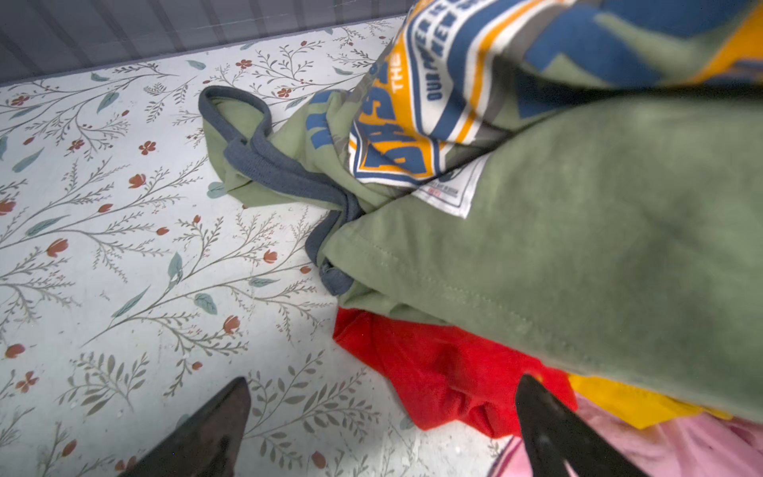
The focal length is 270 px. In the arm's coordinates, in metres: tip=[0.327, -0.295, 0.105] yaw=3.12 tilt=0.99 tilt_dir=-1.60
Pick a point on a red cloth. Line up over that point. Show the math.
Red cloth: at (454, 375)
Where the gripper would land: (377, 398)
Error right in the picture ≈ 0.042 m
Error up in the picture ≈ 0.010 m
Picture right, in the arm's axes = (cos(yaw), sin(yaw)) = (cos(3.12), sin(3.12)) = (-1.000, 0.022)
Picture up, in the arm's axes = (-sin(yaw), cos(yaw)) = (-0.022, -1.000)
Move = error right × picture right + error up × picture up = 0.042 × (-1.000, 0.022) + 0.010 × (-0.022, -1.000) = (-0.042, -0.009) m
Goal = tip + move = (0.327, -0.295) + (-0.042, -0.009) = (0.285, -0.304) m
Distance to move = √((-0.042)² + (-0.009)²) = 0.043 m
Lined up before the move (within 0.02 m)? 0.043 ≥ 0.02, so no
